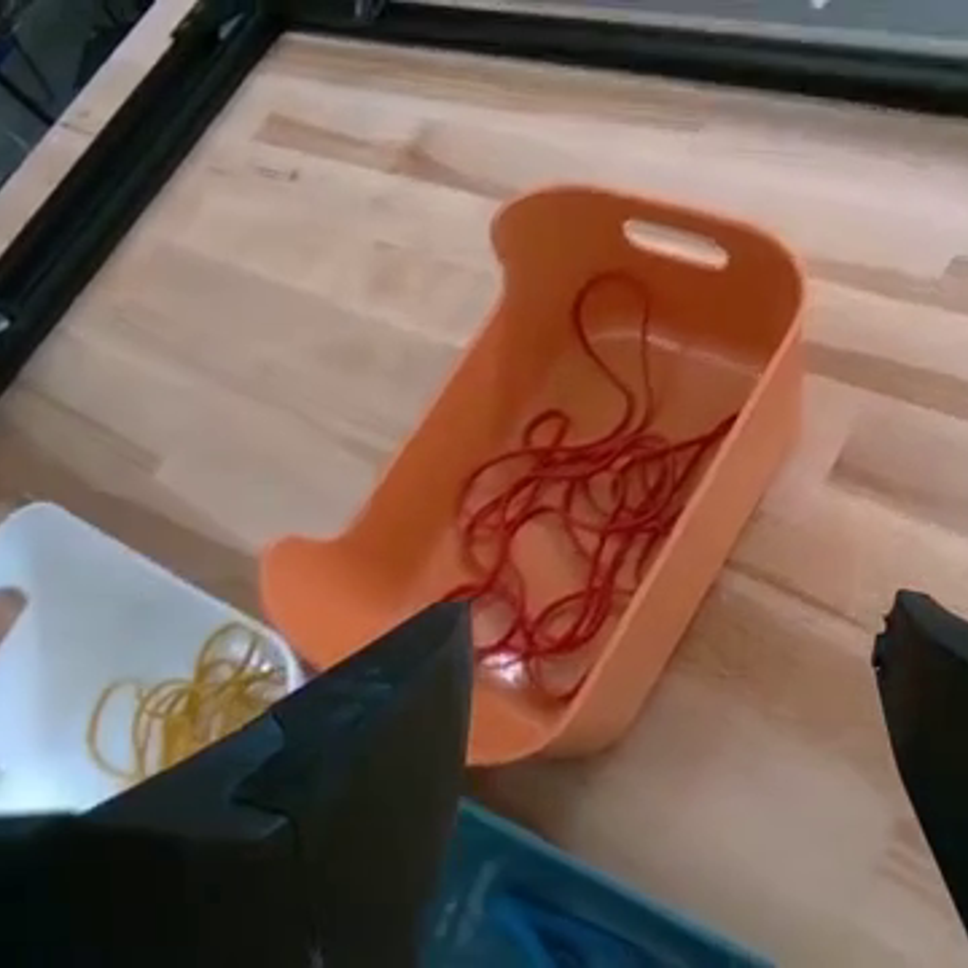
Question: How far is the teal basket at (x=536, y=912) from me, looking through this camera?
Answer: roughly 30.9 centimetres

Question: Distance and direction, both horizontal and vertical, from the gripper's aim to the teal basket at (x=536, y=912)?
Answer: 3.5 centimetres to the left, then 19.5 centimetres down

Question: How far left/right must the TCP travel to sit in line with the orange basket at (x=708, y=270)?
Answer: 2.8 centimetres to the right

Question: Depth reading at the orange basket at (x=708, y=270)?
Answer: roughly 33.5 centimetres

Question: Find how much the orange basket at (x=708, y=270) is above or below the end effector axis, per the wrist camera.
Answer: 1.5 centimetres up

